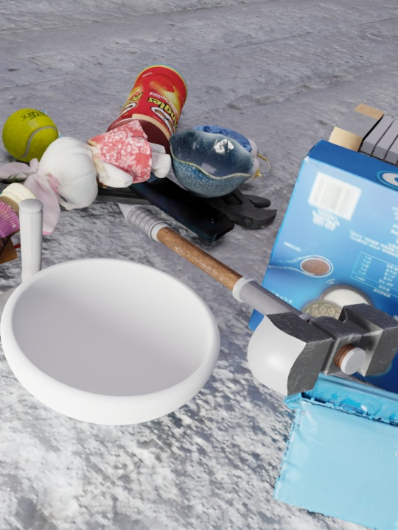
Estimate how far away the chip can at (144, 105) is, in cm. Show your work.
Opposite edges: (174, 69), (149, 141)
Real size across the line of sight ≈ 10.5 cm
Size in pixels = sqrt((174 - 149)^2 + (141 - 69)^2) = 76 px
Focal length ≈ 680 px
Depth = focal length * real size / size in pixels = 680 * 10.5 / 76 = 93.9 cm
